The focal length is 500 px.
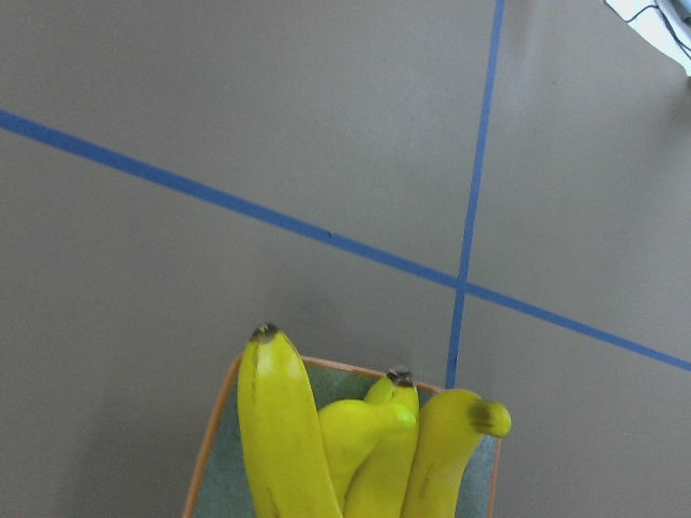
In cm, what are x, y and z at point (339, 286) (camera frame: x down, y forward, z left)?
(1.9, 37.7, 0.5)

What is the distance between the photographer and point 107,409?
29.0 centimetres

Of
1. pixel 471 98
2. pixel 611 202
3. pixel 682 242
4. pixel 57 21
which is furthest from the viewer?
pixel 682 242

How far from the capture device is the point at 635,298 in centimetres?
57.0

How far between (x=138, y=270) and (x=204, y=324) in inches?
2.08

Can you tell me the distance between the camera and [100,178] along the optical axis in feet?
0.99

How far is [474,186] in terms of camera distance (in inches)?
18.13

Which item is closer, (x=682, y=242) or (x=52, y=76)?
(x=52, y=76)

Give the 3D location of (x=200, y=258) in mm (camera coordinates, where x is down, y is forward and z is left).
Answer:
(-2, 327, 95)

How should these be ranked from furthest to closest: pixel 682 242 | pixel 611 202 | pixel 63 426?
pixel 682 242
pixel 611 202
pixel 63 426

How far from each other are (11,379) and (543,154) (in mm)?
488

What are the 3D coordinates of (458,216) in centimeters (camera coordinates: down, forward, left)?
(-4.0, 44.6, -10.0)

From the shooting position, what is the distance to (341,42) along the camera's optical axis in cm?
40.2

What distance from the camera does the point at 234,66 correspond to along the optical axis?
354 mm

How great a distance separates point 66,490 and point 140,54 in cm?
26.5

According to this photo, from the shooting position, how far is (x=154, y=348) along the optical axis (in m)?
0.31

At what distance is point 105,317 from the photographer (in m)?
0.29

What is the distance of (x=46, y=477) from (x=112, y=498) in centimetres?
3.7

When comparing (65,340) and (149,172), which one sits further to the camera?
(149,172)

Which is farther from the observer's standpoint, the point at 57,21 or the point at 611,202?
the point at 611,202

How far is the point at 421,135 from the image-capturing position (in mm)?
435

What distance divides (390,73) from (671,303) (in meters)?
0.45

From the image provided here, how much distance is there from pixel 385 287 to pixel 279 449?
18.5cm
